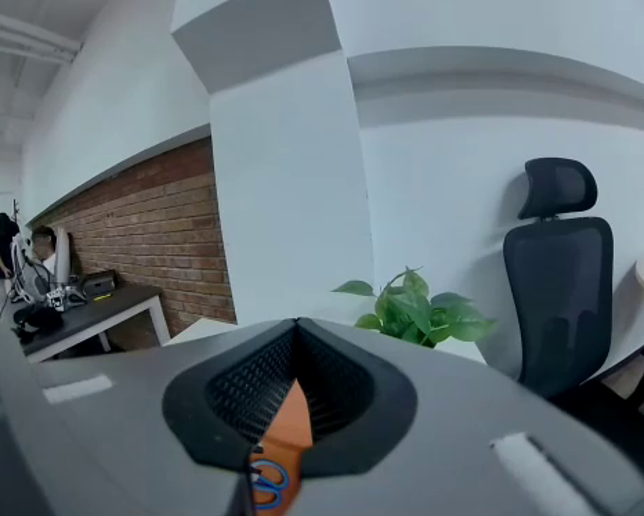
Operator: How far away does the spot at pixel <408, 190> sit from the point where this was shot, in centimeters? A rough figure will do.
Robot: The camera is 59cm from the spot at pixel <408, 190>.
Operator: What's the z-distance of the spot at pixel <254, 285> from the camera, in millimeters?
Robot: Its depth is about 581mm.
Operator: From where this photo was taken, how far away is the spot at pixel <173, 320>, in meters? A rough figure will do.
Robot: Its depth is about 1.01m.
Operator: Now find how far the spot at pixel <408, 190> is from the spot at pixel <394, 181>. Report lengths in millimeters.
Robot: Roughly 49mm.
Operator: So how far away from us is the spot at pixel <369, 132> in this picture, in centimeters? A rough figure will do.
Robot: It's roughly 56cm from the lens.
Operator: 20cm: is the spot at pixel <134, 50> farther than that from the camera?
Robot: Yes.
